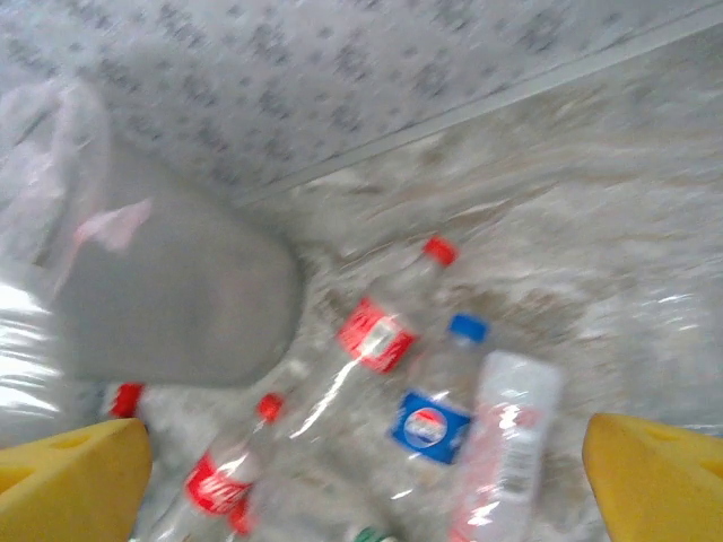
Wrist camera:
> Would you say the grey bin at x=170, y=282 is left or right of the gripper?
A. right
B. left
B.
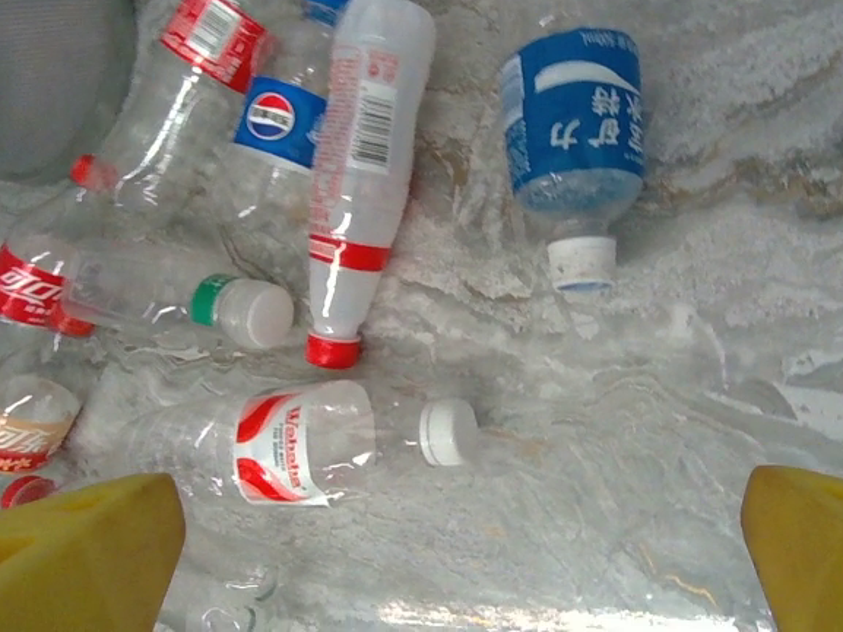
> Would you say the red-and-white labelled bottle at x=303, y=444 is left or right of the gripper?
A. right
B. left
B.
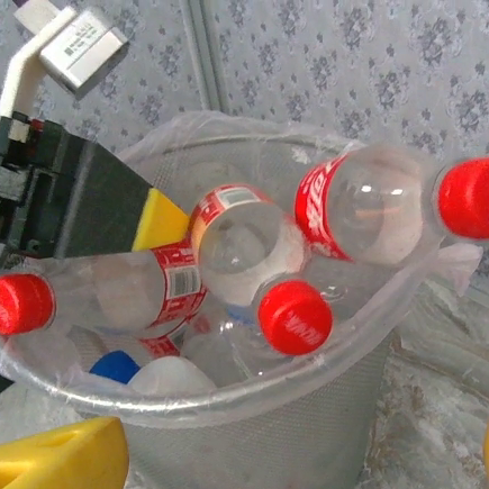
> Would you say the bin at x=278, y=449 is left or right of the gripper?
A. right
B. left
B.
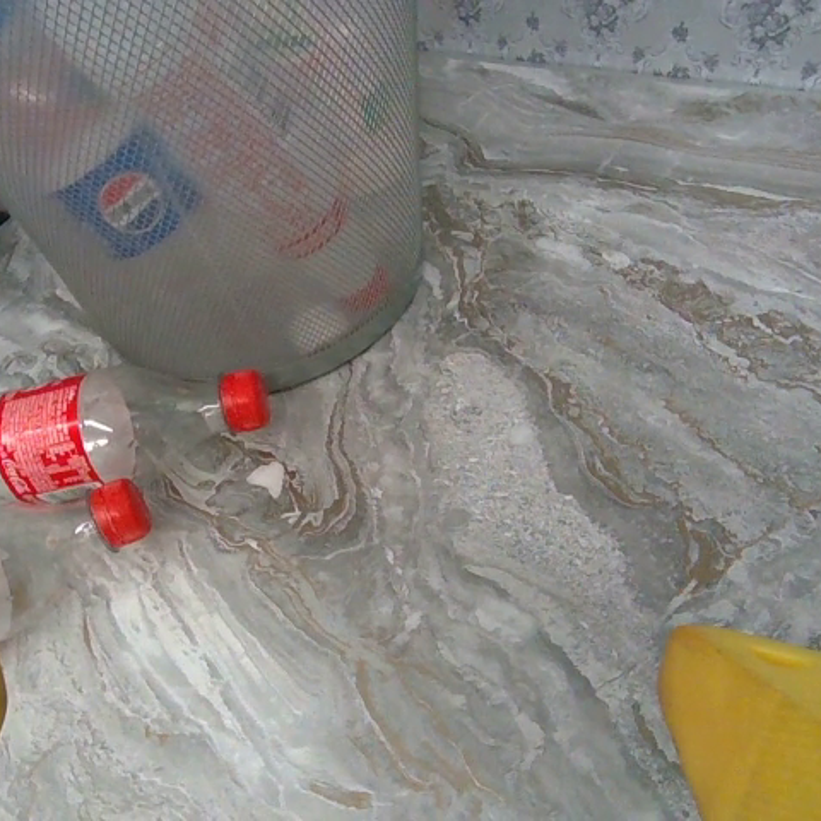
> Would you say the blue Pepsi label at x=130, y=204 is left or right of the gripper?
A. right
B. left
B.
